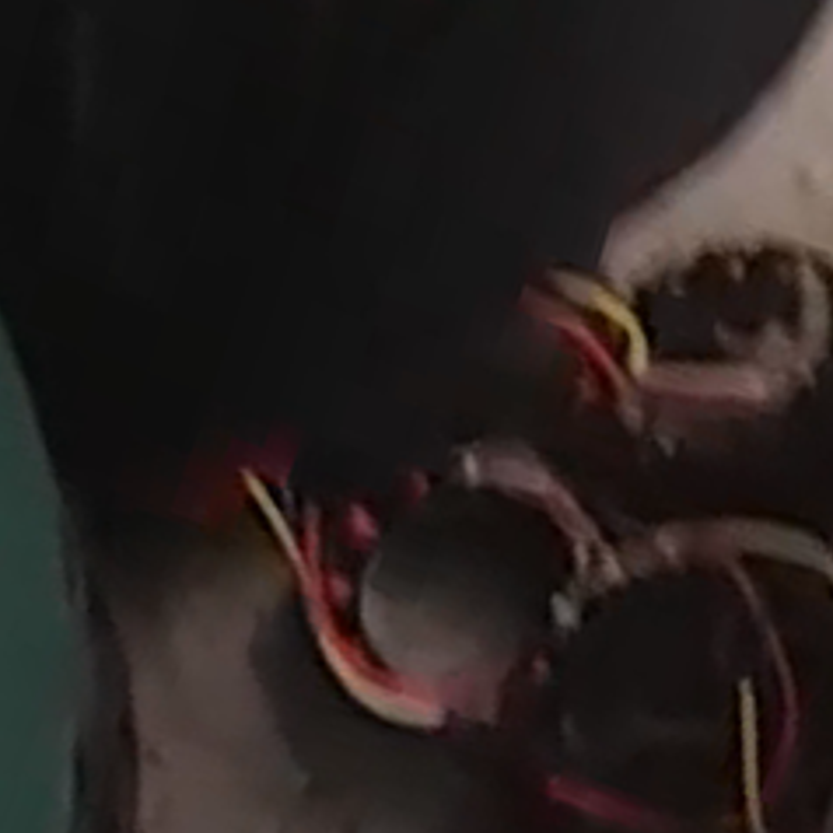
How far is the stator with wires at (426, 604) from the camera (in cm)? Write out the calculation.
Edge pixels: (281, 557), (610, 557)
Physical size ≈ 12.2 cm
Size in the image = 610 − 281 = 329 px
Focal length ≈ 2460 px
Distance from the camera = focal length × physical size ÷ size in the image = 2460 × 12.2 ÷ 329 = 91.2 cm
